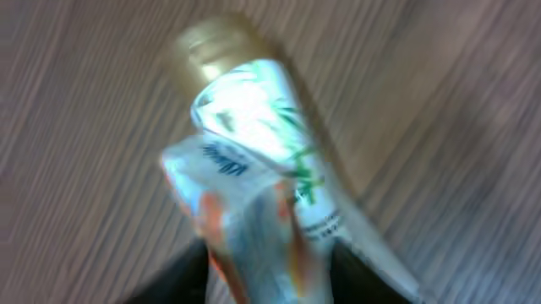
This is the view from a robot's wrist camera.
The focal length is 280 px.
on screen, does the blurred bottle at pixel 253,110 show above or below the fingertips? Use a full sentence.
In the camera image, the blurred bottle at pixel 253,110 is above the fingertips.
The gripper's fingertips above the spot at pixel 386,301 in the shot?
Yes.
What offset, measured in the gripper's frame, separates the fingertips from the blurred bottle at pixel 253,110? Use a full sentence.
Expressed in the hand's own frame, the displacement to the blurred bottle at pixel 253,110 is 0.7cm left, 3.5cm up and 5.2cm forward.
